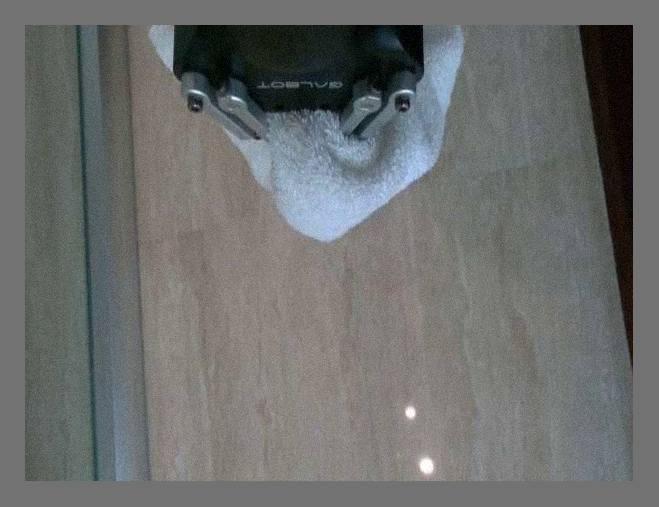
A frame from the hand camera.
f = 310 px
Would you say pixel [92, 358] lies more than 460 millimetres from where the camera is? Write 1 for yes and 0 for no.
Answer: 0
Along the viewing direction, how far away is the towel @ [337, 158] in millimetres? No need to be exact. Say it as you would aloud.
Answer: one hundred fifty-one millimetres
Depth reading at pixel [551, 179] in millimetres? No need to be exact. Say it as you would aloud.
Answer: two hundred ninety-one millimetres
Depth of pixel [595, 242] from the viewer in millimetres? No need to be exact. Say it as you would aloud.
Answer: two hundred eighty-two millimetres
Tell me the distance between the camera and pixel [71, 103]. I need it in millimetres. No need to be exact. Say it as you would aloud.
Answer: four hundred millimetres
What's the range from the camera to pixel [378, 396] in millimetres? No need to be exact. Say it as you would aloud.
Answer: three hundred four millimetres
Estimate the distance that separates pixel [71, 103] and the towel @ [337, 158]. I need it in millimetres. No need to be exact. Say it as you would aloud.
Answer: four hundred thirty-five millimetres
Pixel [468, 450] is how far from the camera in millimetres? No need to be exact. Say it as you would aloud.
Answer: two hundred ninety millimetres
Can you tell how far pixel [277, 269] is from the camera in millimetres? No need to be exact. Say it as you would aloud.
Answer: three hundred twenty-six millimetres
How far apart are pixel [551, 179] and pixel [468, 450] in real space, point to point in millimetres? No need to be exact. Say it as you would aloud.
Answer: two hundred eight millimetres
